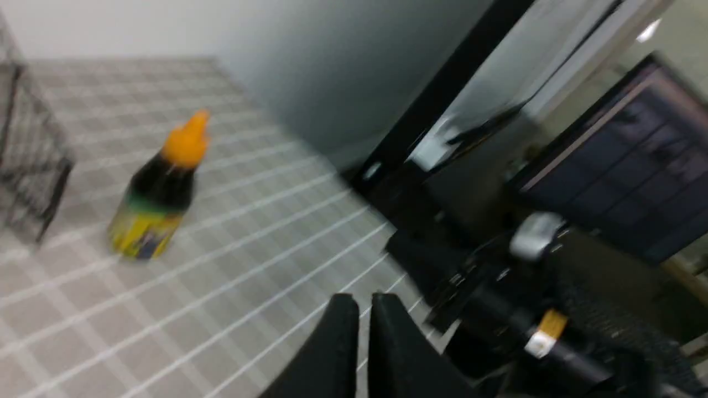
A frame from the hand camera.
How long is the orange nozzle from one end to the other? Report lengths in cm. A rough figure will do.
6
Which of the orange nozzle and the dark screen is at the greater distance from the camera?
dark screen
